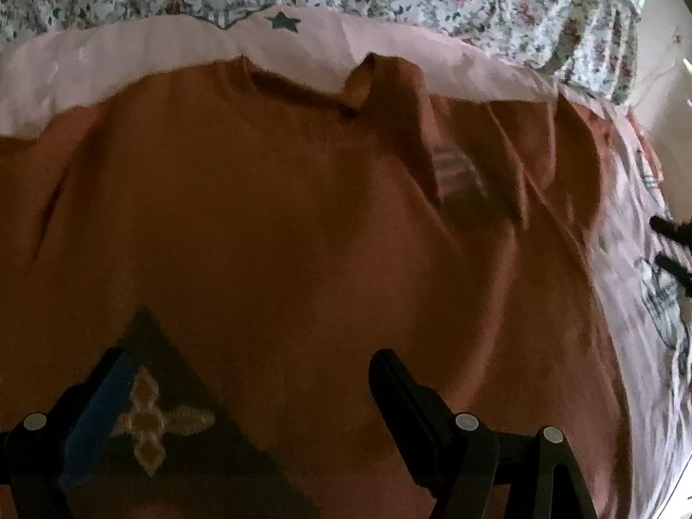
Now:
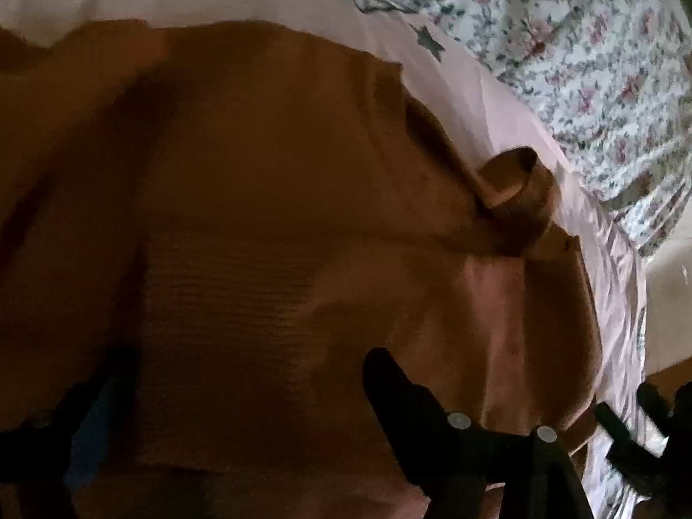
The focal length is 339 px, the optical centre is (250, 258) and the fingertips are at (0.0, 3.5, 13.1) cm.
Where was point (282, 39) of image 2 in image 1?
[156, 83]
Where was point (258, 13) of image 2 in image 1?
[149, 69]
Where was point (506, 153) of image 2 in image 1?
[355, 65]
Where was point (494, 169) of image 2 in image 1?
[352, 81]
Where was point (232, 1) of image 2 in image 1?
[133, 67]
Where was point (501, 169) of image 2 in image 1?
[356, 78]
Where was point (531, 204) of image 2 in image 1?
[388, 88]
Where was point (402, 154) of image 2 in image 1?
[260, 109]
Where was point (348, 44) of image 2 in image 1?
[206, 61]
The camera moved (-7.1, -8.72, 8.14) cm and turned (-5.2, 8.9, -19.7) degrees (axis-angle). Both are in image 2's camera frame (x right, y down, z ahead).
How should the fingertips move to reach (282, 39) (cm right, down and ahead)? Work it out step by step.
In image 1: (156, 83)
Lens distortion: too large to triangulate
Depth by eye ≈ 14.7 cm
Right of the camera ≈ 1.7 cm
Down from the camera ≈ -11.3 cm
From the fingertips = (right, down, depth) - fingertips = (1.7, -11.3, 14.7) - (0.0, 3.5, 13.1) = (1.7, -14.8, 1.6) cm
If I closed now, would that point be between the fingertips? no
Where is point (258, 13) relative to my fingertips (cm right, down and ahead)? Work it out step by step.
In image 1: (149, 69)
Lens distortion: too large to triangulate
Depth by eye ≈ 17.2 cm
Right of the camera ≈ 0.5 cm
Down from the camera ≈ -15.4 cm
From the fingertips = (right, down, depth) - fingertips = (0.5, -15.4, 17.2) - (0.0, 3.5, 13.1) = (0.5, -18.9, 4.1) cm
If I closed now, would that point be between the fingertips? no
